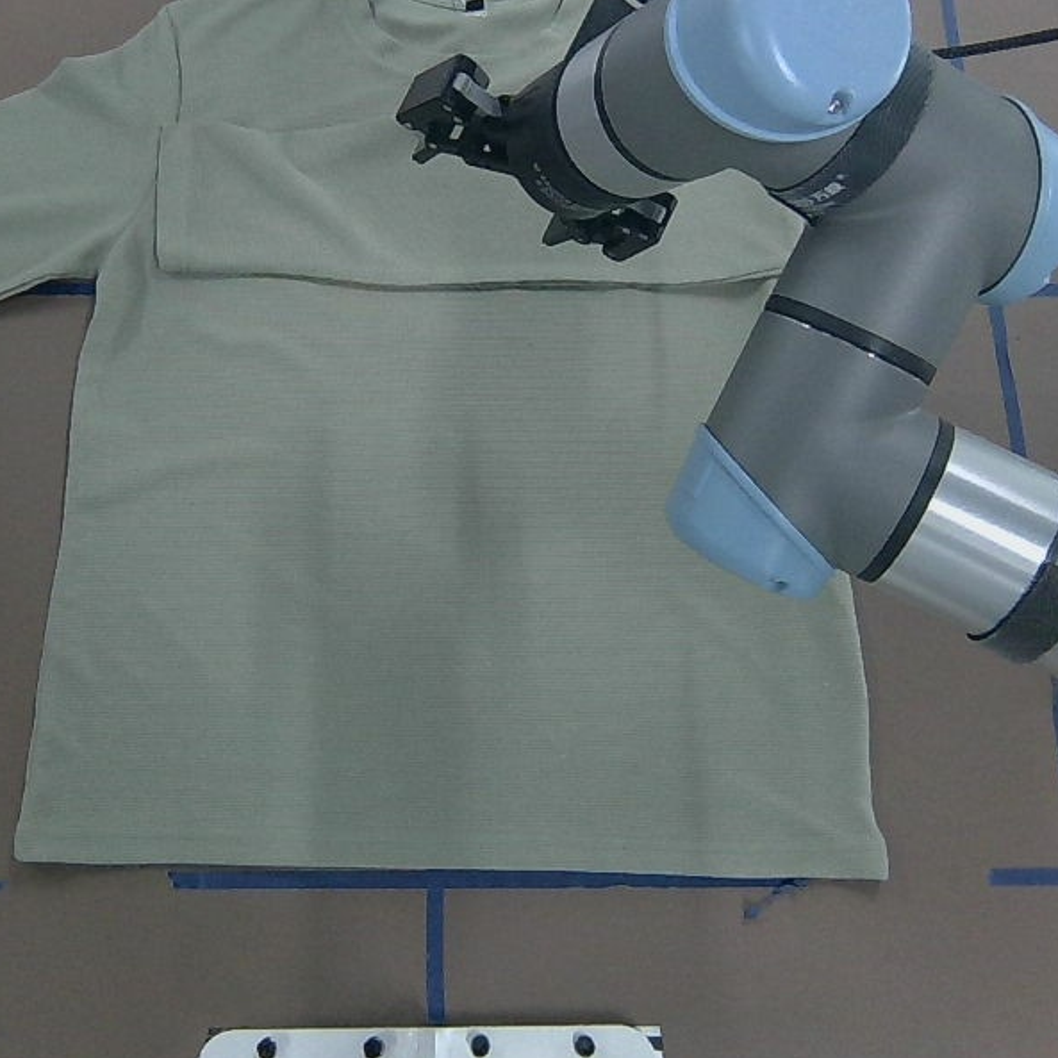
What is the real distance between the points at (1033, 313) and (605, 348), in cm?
31.2
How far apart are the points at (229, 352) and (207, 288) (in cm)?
5.4
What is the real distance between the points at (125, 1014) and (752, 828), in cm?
38.8
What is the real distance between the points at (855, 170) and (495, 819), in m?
0.46
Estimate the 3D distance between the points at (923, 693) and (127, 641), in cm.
51.2
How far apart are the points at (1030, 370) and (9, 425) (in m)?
0.71
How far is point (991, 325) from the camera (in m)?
0.89
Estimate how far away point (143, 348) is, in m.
0.88
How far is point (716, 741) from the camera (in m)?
0.79
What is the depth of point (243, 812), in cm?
76.5
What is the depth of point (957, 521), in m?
0.49
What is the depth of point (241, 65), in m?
0.97
